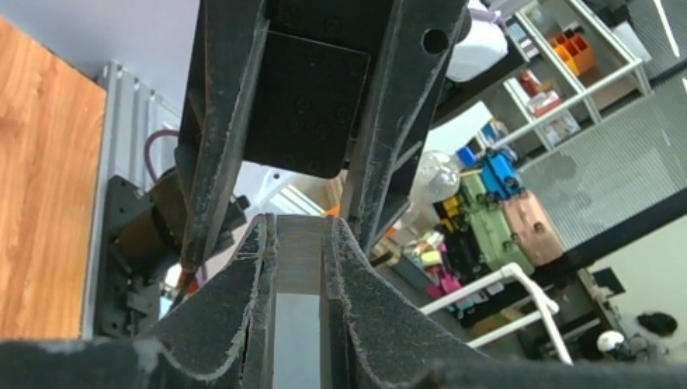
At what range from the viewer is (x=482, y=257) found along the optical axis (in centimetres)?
386.0

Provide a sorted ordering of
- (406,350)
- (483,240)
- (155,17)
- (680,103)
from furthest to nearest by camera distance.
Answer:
(680,103)
(483,240)
(155,17)
(406,350)

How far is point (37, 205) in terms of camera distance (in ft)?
1.814

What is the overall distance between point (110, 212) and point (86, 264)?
0.239 feet

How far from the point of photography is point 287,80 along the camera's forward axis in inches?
8.28

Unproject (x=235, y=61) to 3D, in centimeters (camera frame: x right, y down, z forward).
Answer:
(-3.1, -3.8, 17.0)

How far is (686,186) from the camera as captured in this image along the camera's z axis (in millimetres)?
3974

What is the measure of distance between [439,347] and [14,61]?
68.4 centimetres

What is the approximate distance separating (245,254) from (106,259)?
0.524 metres

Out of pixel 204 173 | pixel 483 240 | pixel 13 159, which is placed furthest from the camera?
pixel 483 240

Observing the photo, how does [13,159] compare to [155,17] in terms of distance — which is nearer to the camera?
[13,159]

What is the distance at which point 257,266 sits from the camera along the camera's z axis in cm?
10.6

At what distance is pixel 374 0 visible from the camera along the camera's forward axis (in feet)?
0.652

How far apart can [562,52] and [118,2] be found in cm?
419.4

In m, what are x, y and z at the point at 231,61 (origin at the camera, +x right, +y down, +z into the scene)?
(-0.032, -0.038, 0.170)

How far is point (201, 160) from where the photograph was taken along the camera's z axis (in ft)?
0.516

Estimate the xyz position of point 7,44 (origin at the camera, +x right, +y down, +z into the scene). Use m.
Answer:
(-0.368, -0.164, 0.631)

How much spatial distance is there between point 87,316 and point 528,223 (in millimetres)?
3654

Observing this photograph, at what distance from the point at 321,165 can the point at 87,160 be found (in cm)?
50.3

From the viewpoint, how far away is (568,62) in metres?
4.392

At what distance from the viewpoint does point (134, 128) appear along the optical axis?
2.482 ft

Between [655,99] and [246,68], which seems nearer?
[246,68]
